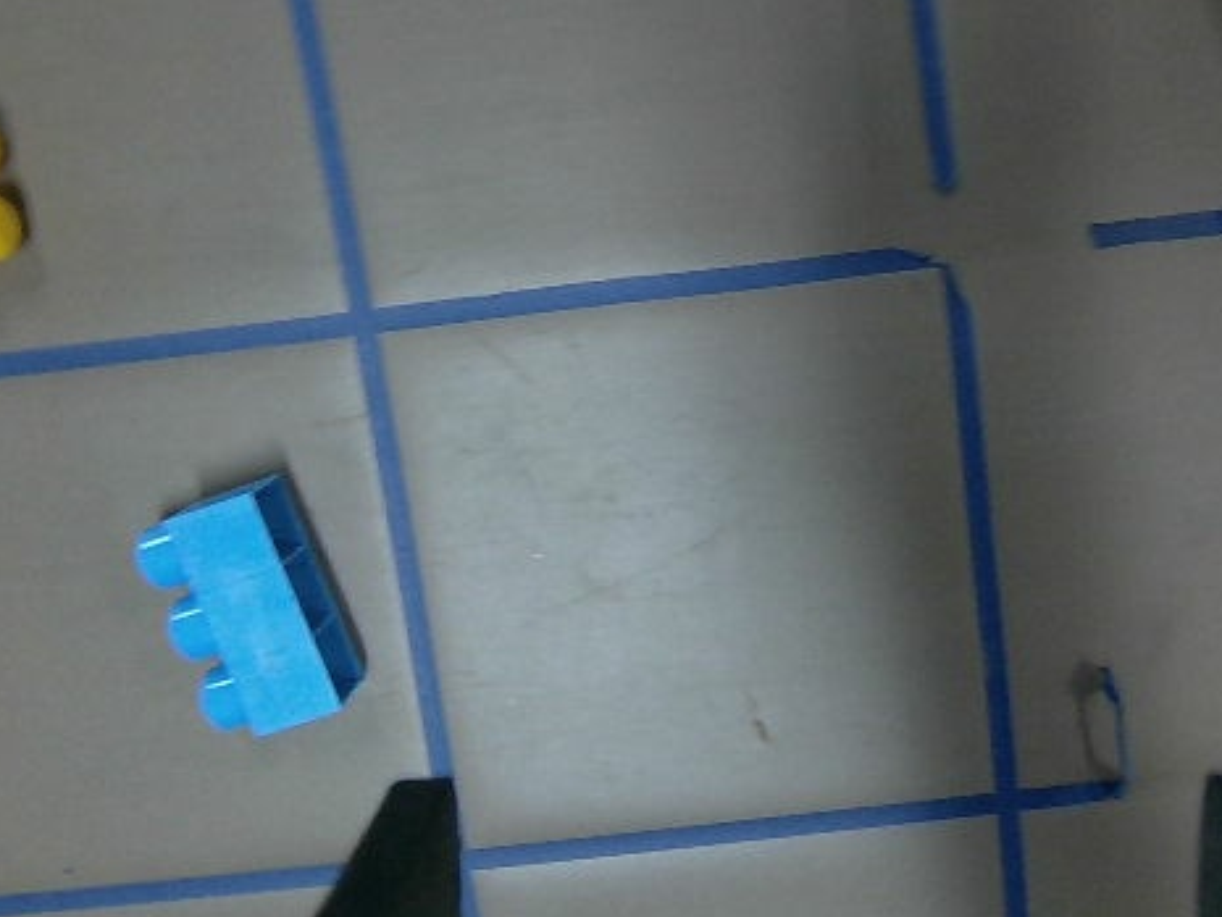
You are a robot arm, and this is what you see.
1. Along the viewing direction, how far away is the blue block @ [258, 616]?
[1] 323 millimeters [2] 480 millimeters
[2] 480 millimeters
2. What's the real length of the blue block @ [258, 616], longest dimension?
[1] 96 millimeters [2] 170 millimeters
[1] 96 millimeters
